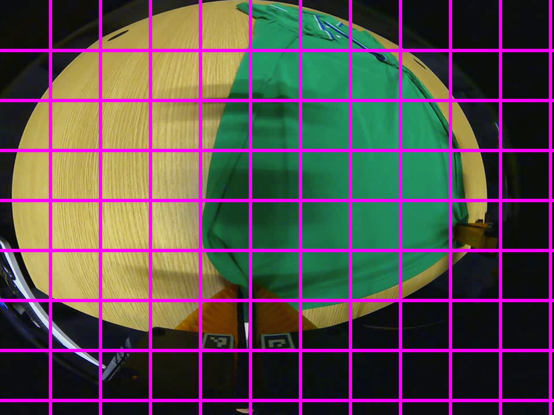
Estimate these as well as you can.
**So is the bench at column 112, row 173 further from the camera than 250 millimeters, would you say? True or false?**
False.

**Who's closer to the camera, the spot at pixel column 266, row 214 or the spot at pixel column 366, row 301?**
spot at pixel column 266, row 214

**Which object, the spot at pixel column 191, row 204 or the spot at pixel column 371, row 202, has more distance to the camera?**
spot at pixel column 371, row 202

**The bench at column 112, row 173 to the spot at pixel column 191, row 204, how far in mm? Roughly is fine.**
108

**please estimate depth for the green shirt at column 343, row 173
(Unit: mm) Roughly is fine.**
176

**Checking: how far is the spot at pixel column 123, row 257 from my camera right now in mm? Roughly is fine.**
147

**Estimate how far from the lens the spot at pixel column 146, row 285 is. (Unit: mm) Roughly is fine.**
154

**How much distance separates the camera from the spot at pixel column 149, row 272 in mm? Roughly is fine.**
154

